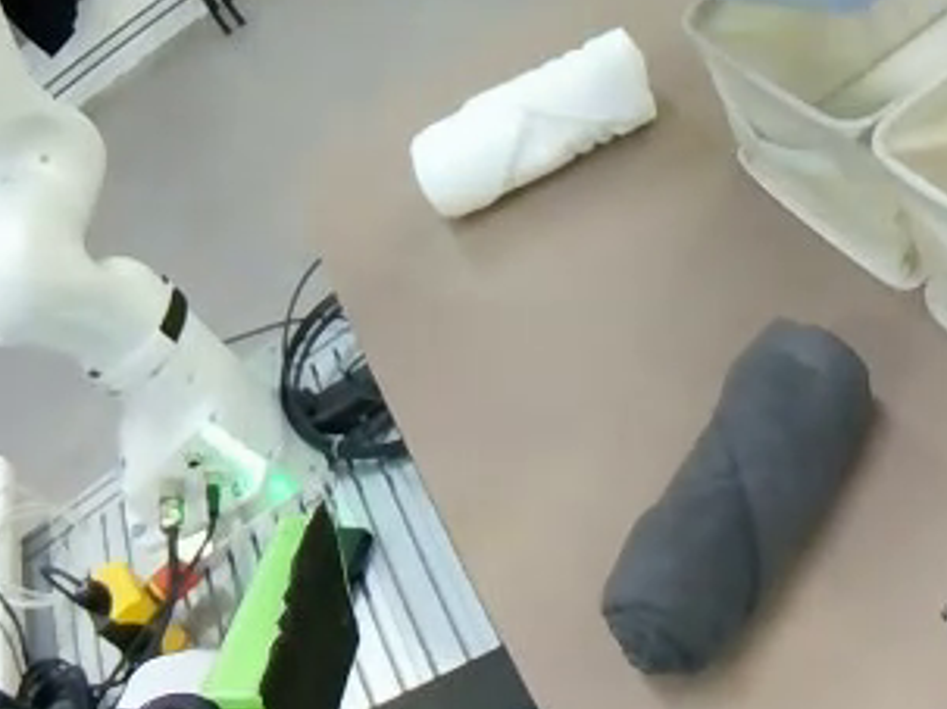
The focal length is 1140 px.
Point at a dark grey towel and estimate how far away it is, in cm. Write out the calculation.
Position in the image: (748, 495)
Edge pixels: (641, 666), (839, 340)
Apparent size = √((839 - 641)² + (666 - 340)²) = 381 px
True size ≈ 20.8 cm
Distance from the camera = focal length · true size / apparent size = 1140 · 20.8 / 381 = 62.2 cm
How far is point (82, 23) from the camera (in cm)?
396.2
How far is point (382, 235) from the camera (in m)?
1.014
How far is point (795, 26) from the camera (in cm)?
84.0
